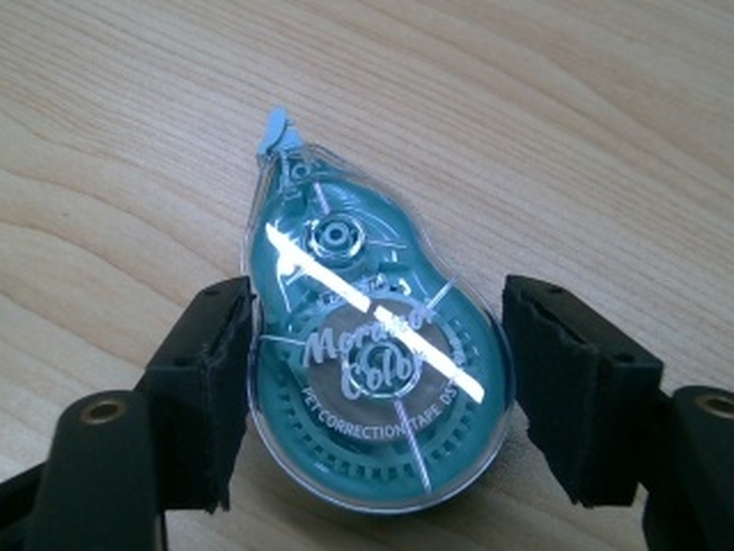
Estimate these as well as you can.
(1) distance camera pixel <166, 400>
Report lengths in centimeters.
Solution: Approximately 6.5 cm
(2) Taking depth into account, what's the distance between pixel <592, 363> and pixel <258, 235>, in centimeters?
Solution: Approximately 5.8 cm
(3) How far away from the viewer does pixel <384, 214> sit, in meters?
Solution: Approximately 0.091 m
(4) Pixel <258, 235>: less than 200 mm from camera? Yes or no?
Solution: Yes
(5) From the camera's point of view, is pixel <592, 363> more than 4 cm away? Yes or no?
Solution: Yes
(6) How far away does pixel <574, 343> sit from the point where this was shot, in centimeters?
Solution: Approximately 7.5 cm
